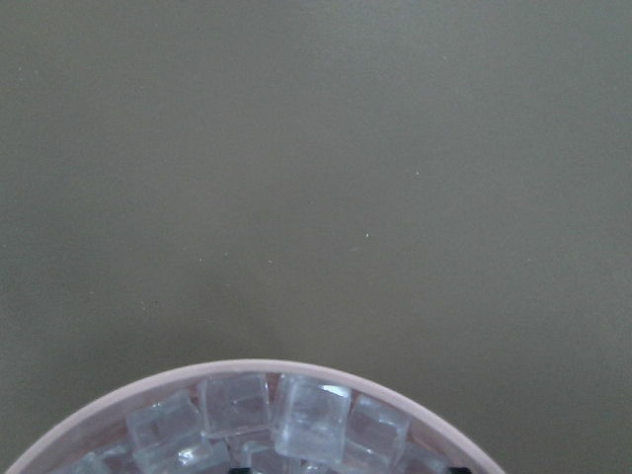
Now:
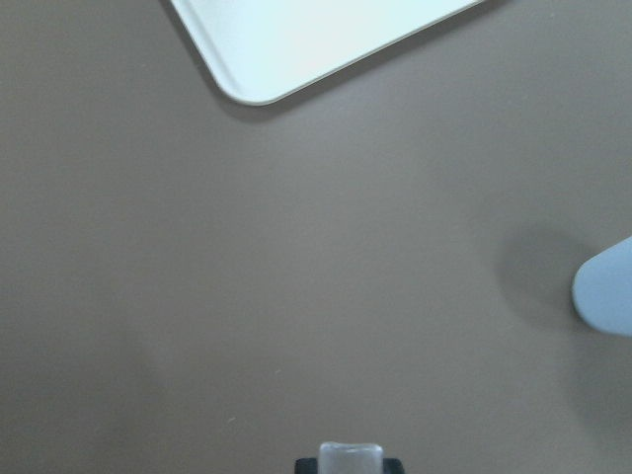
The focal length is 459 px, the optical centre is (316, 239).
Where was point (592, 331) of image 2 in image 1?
out of view
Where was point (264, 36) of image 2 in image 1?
out of view
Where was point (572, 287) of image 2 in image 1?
out of view
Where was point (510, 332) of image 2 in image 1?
out of view
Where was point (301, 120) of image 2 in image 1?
out of view
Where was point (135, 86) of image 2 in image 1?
out of view
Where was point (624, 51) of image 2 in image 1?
out of view
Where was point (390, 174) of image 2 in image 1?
out of view
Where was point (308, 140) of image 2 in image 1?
out of view
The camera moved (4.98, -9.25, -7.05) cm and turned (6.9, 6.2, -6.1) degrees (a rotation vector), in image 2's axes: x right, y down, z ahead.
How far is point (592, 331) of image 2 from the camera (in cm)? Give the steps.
In image 1: out of view, so can't triangulate
Depth ≈ 34.4 cm
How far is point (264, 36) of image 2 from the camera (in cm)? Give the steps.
In image 1: out of view, so can't triangulate
Depth ≈ 37.6 cm
